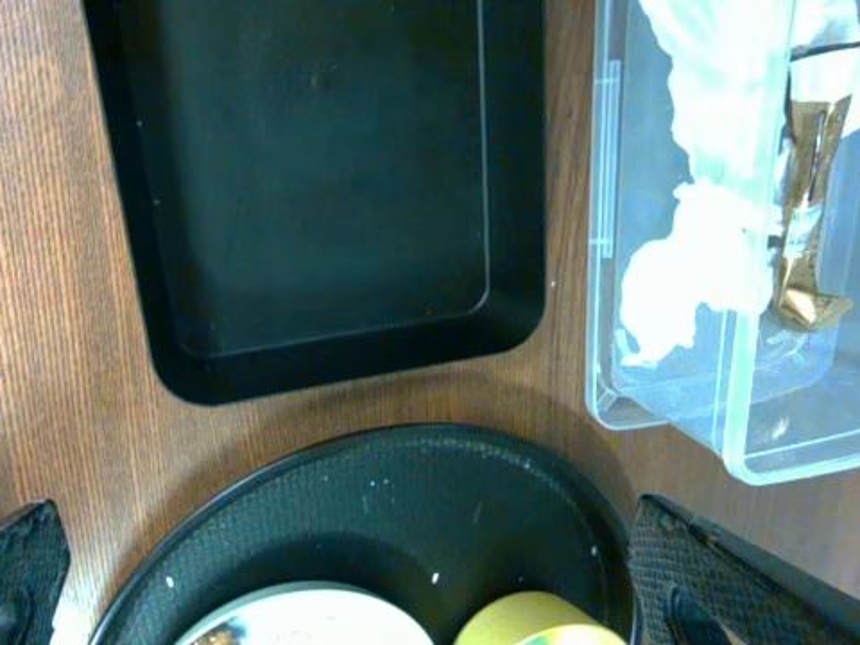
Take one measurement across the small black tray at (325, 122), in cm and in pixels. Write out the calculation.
Physical size ≈ 20.0 cm
Edges: (123, 201), (542, 197)
Size in pixels = √((542 - 123)² + (201 - 197)²) = 419 px
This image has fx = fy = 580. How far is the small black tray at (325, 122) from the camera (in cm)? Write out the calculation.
Depth = focal length × physical size / size in pixels = 580 × 20.0 / 419 = 27.7 cm
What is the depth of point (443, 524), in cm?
35.4
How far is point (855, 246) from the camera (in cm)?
37.1
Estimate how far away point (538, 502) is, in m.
0.368
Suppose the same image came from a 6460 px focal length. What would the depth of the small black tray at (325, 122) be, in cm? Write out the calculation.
Depth = focal length × physical size / size in pixels = 6460 × 20.0 / 419 = 308.4 cm
